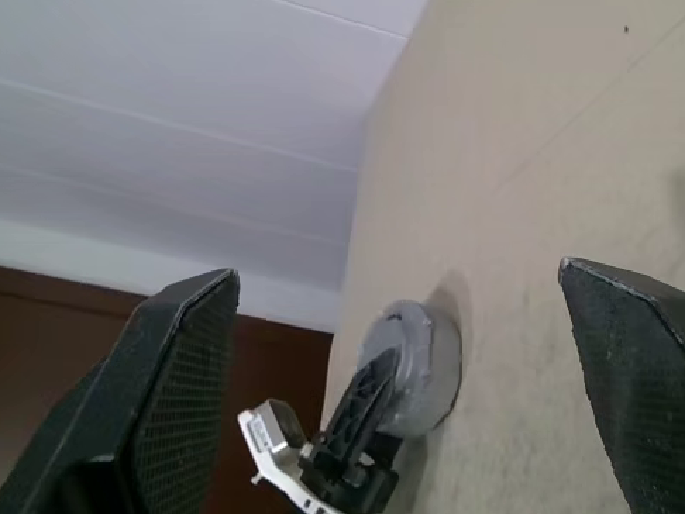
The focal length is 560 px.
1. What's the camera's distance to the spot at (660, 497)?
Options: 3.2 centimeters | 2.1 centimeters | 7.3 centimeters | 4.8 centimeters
7.3 centimeters
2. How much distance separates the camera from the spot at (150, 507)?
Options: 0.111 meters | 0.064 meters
0.064 meters
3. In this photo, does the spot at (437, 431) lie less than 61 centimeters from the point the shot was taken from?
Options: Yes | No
Yes
